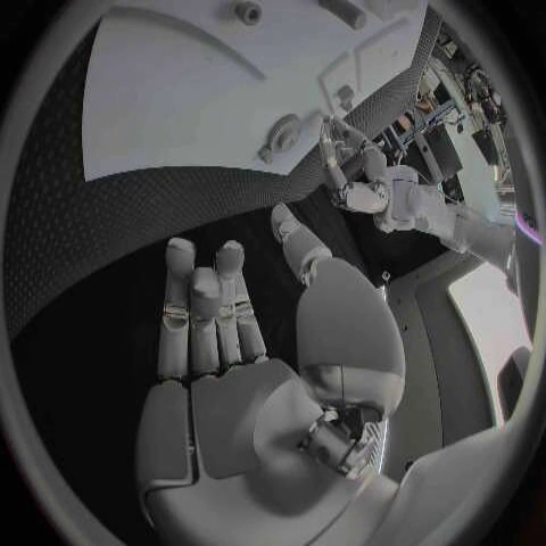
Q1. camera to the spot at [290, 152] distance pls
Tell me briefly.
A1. The distance from the camera to the spot at [290, 152] is 10.9 in.

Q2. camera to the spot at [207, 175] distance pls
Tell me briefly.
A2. The distance from the camera to the spot at [207, 175] is 7.6 in.

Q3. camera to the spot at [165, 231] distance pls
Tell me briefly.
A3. The distance from the camera to the spot at [165, 231] is 8.9 in.

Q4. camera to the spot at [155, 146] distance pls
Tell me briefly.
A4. The distance from the camera to the spot at [155, 146] is 3.9 in.

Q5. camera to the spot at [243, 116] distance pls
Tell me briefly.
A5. The distance from the camera to the spot at [243, 116] is 5.4 in.

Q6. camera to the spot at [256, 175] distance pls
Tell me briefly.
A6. The distance from the camera to the spot at [256, 175] is 11.2 in.

